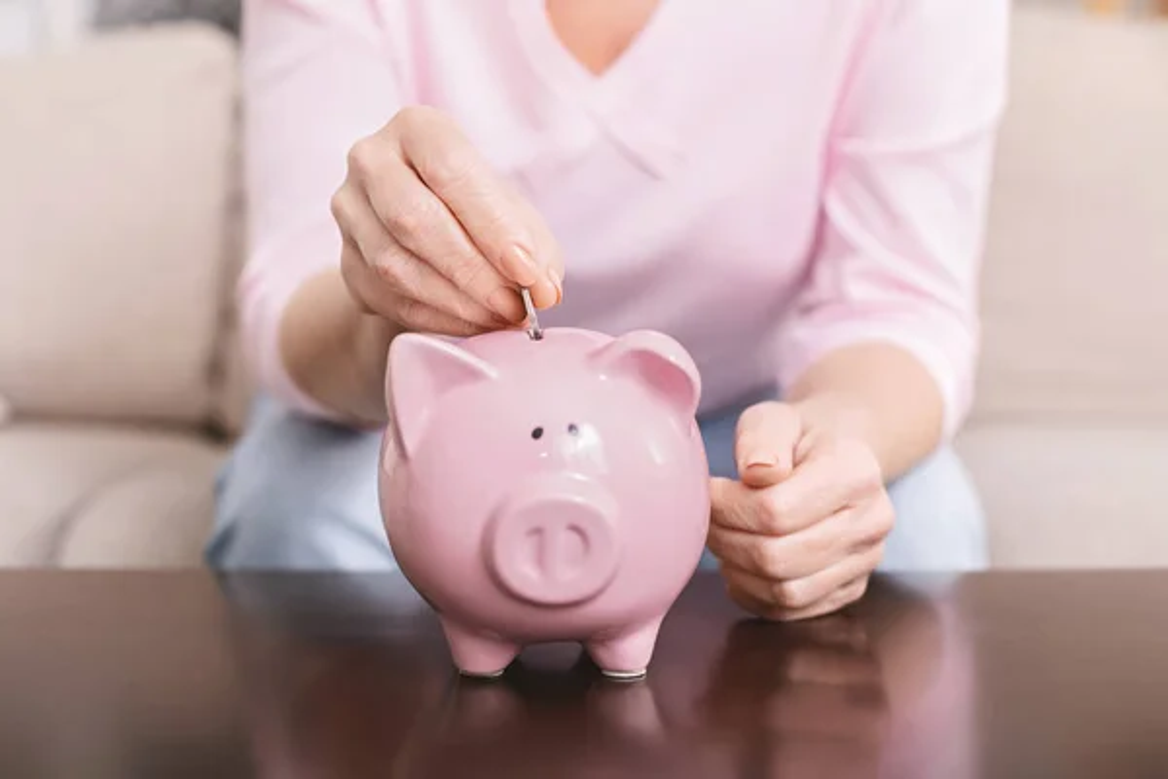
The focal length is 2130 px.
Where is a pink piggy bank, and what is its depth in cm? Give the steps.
Pixel: (544, 489)
Endpoints: (485, 337), (621, 676)
Size in pixels = sqrt((621 - 485)^2 + (676 - 337)^2) = 365 px
Physical size ≈ 15.5 cm
Distance from the camera = focal length * physical size / size in pixels = 2130 * 15.5 / 365 = 90.5 cm
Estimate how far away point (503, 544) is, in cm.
88.8
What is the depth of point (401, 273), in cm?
97.4
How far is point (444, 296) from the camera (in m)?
0.961
